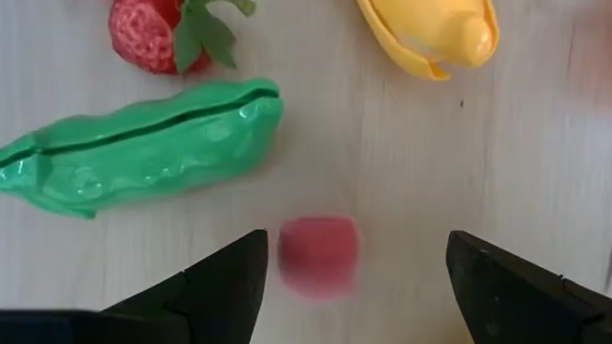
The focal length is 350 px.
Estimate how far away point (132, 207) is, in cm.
12.4
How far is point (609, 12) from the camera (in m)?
0.12
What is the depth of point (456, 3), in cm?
8.7
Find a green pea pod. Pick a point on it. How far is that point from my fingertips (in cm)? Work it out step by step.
Where the fingertips would meet: pixel (352, 248), depth ≈ 11.0 cm
Green pea pod: pixel (137, 149), depth ≈ 9.9 cm
Forward = object depth - fingertip depth = 9.9 - 11.0 = -1.1 cm
Right of the fingertips ≈ -6.1 cm
Down from the fingertips ≈ -3.0 cm
Total distance = √(forward² + right² + down²) = √((-1.1)² + (-6.1)² + (-3.0)²) = 6.9 cm
